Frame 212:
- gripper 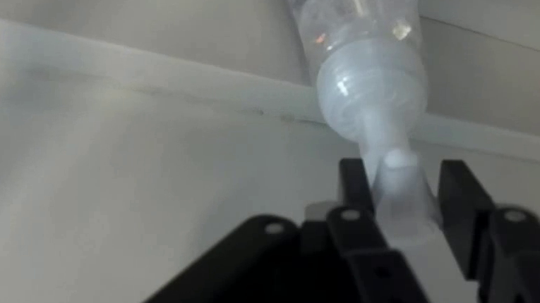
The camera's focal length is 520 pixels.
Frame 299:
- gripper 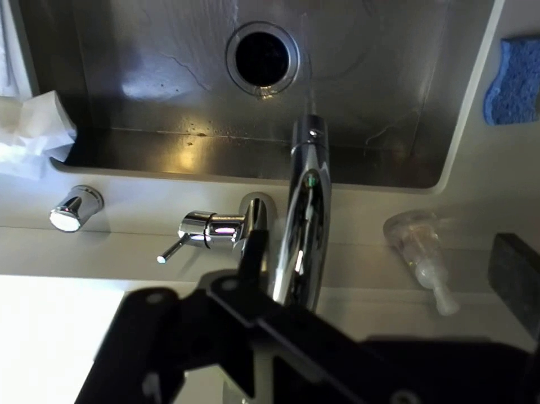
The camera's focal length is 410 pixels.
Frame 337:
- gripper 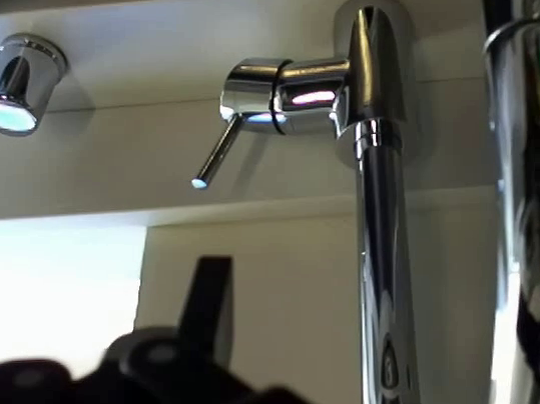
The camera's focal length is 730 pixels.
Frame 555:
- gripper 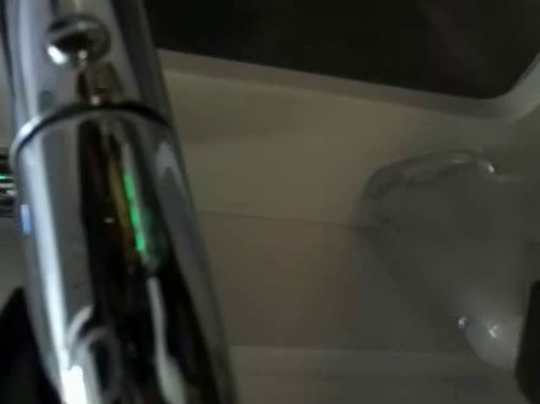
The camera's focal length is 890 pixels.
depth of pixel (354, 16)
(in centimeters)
61
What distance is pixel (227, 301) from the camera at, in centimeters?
51
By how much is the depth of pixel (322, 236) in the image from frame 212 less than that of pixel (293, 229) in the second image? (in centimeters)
11
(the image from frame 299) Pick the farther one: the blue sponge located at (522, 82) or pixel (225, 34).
pixel (225, 34)
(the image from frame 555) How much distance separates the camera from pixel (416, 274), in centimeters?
55
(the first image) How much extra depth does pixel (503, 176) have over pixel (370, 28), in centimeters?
11
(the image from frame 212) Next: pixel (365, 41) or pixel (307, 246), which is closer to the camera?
pixel (307, 246)
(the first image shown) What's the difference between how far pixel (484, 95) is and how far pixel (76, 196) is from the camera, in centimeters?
12
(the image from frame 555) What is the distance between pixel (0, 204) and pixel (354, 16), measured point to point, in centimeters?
31
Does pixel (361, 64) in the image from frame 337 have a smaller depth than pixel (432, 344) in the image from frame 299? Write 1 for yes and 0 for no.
0
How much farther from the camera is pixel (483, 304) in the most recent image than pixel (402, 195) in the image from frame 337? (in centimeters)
8
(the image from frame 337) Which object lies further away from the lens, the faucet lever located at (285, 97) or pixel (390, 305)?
faucet lever located at (285, 97)
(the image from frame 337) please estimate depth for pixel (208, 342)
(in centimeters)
13
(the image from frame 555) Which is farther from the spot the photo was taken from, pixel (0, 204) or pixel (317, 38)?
pixel (317, 38)
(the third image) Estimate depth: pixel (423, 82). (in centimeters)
55
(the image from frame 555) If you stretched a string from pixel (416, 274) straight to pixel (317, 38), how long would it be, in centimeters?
16
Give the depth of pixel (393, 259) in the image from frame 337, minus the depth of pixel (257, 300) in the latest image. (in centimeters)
-13
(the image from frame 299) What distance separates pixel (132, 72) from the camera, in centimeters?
69
